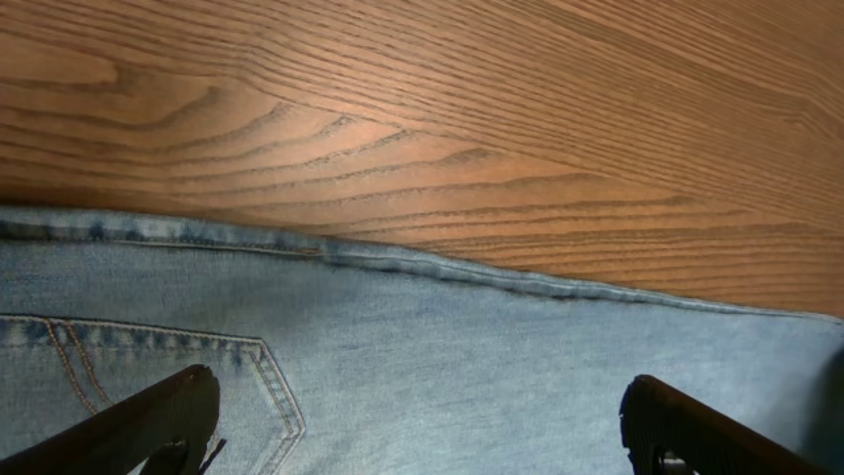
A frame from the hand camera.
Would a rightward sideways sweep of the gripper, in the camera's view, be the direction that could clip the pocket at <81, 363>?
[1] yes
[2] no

2

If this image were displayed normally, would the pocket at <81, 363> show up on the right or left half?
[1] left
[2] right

1

